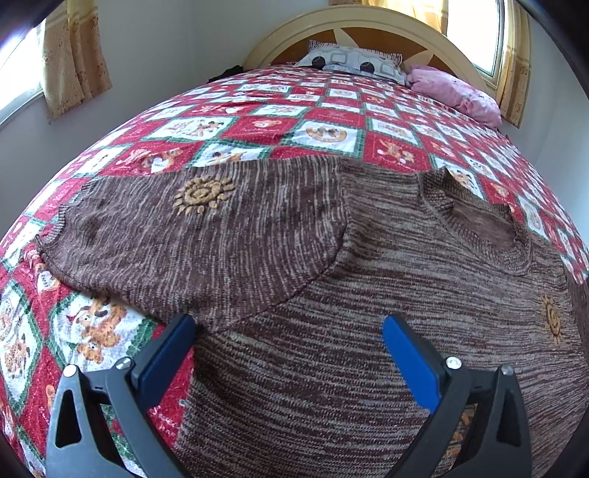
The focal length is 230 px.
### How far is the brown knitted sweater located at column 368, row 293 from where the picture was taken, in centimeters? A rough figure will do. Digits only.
12

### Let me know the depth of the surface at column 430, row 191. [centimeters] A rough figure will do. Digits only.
18

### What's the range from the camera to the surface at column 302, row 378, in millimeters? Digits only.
93

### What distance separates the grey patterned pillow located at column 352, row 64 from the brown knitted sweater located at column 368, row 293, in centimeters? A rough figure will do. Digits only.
129

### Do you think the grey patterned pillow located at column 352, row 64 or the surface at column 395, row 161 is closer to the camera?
surface at column 395, row 161

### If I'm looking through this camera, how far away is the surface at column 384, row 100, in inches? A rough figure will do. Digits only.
19

